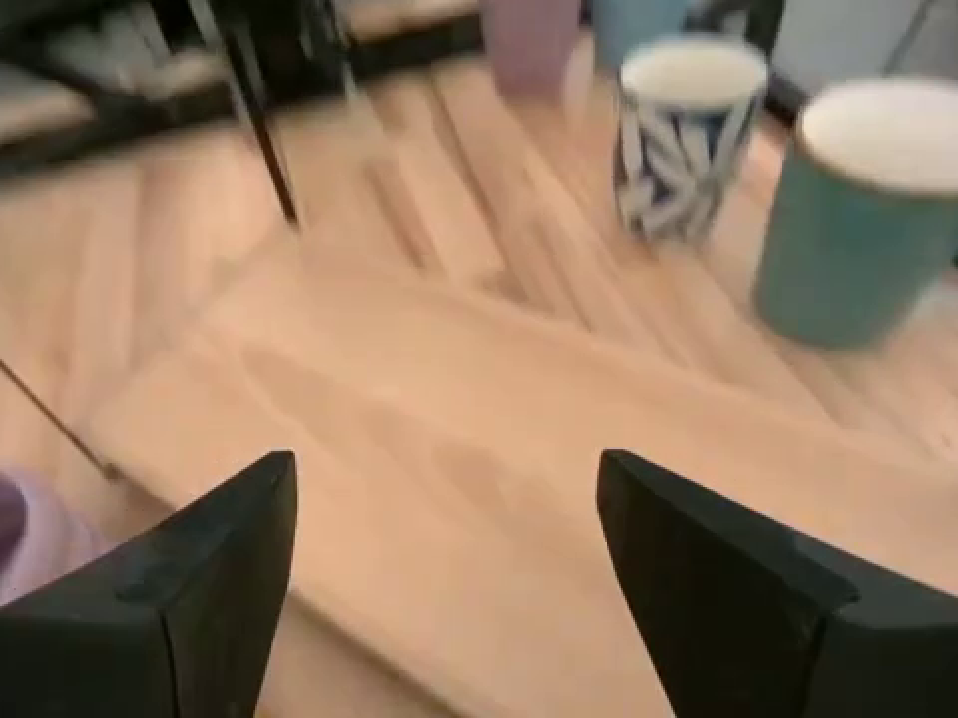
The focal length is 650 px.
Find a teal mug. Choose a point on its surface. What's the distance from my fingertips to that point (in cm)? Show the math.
Where the fingertips would meet: at (459, 472), depth ≈ 10.9 cm
Teal mug: at (911, 148), depth ≈ 31.4 cm
Ahead = object depth − fingertip depth = 31.4 − 10.9 = 20.5 cm
Right of the fingertips ≈ 24.3 cm
Down from the fingertips ≈ -12.4 cm
Total distance = √(ahead² + right² + down²) = √(20.5² + 24.3² + (-12.4)²) = 34.1 cm
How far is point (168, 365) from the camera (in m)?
0.388
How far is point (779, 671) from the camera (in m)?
0.064
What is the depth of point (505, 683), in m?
0.255
